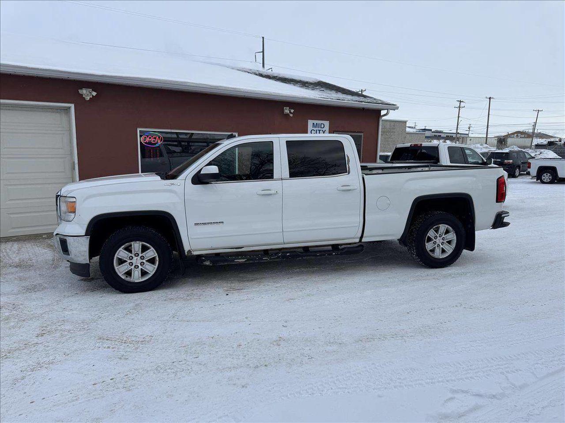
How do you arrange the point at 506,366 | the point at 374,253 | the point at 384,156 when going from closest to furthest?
the point at 506,366, the point at 374,253, the point at 384,156

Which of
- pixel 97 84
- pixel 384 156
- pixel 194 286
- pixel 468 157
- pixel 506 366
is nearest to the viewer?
pixel 506 366

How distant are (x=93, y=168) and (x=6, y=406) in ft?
22.5

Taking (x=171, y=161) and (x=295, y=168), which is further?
(x=171, y=161)

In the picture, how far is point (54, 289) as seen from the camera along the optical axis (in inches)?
210

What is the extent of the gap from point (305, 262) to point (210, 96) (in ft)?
19.1

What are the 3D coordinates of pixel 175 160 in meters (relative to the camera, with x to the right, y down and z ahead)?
(-2.68, -1.27, 9.97)

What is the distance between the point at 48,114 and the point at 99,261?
17.0 ft

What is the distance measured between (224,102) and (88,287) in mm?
6472

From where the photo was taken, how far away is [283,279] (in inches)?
217

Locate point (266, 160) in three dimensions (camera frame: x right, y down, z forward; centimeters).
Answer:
(-21, -69, 535)

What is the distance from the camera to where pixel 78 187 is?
4.94 metres

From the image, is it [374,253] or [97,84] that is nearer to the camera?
[374,253]

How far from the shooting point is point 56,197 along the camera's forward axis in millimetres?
5199

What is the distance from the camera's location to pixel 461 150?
11664mm

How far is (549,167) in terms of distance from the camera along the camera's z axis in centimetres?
1980

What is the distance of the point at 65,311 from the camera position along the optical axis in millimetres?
4578

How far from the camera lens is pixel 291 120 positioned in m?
11.7

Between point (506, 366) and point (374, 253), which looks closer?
point (506, 366)

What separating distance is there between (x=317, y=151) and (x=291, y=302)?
6.98ft

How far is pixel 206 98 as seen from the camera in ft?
33.4

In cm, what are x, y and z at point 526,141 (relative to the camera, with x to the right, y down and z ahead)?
(4758, -1363, 7800)

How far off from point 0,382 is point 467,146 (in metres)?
12.2
